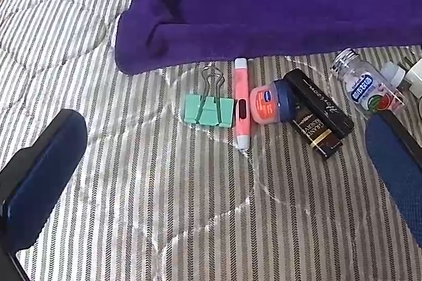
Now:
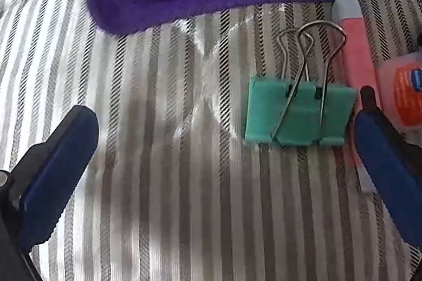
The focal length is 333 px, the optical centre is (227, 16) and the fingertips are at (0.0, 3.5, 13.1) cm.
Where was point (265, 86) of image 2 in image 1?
[193, 96]
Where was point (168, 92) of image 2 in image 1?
[151, 100]
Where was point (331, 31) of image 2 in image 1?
[232, 73]
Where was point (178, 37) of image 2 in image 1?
[158, 76]
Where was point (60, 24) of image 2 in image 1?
[100, 67]
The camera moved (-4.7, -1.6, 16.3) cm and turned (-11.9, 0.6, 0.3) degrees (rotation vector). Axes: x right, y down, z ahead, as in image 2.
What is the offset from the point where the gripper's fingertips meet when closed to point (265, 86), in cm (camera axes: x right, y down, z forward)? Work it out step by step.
Same point in image 1: (193, 96)
Lens distortion: small
With the camera's turn undone = (193, 96) rotated by (11.9, -0.6, -0.3) degrees = (191, 26)
Shift in x = 191 - 265 = -74 px
Pixels from centre = 191 - 227 = -36 px
Depth = (focal length · move right - pixels from centre · move ahead) / shift = (333 · (-4.7) - (-36) · 16.3) / (-74) = (-1565.1 - (-586.8)) / (-74) = -978.3 / (-74) = 13.2 cm
Right of the camera = (x - centre x) · depth / focal length = (265 - 227) · 13.2 / 333 = 1.5 cm
Down from the camera = (y - centre y) · depth / focal length = (86 - 16) · 13.2 / 333 = 2.8 cm
Offset = (right, down, depth) - fingertips = (1.5, 2.8, 13.2) - (0.0, 3.5, 13.1) = (1.5, -0.7, 0.1) cm
Between the fingers? yes
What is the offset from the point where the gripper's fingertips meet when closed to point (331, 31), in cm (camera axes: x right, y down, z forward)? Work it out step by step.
Same point in image 1: (232, 73)
Lens distortion: small
With the camera's turn undone = (232, 73) rotated by (11.9, -0.6, -0.3) degrees = (229, 3)
Shift in x = 229 - 331 = -102 px
Pixels from centre = 229 - 227 = 2 px
Depth = (focal length · move right - pixels from centre · move ahead) / shift = (333 · (-4.7) - 2 · 16.3) / (-102) = (-1565.1 - 32.6) / (-102) = -1597.7 / (-102) = 15.7 cm
Right of the camera ≈ 5.1 cm
Down from the camera ≈ 0.7 cm
Offset = (right, down, depth) - fingertips = (5.1, 0.7, 15.7) - (0.0, 3.5, 13.1) = (5.1, -2.8, 2.6) cm
Between the fingers? no
